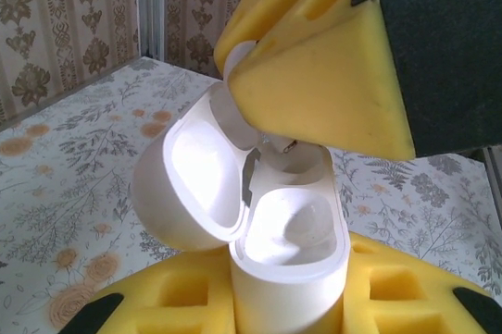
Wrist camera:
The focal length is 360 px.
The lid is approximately 2 centimetres in width.
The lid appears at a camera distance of 5 centimetres.
